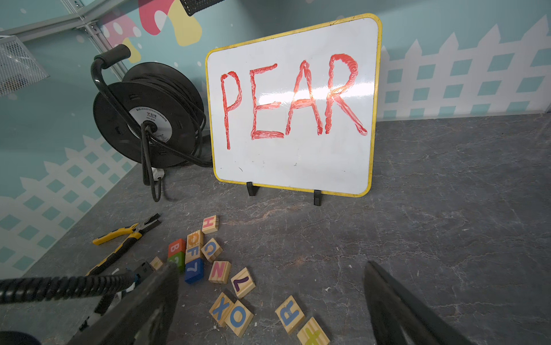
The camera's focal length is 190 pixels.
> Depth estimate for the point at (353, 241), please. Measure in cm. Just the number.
32.1
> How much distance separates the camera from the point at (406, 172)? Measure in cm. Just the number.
38.2
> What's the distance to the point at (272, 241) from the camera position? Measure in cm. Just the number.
36.2
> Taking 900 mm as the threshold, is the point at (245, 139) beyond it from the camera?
no
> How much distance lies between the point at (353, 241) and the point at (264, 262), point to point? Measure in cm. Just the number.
15.5
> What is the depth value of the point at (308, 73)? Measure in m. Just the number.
0.351
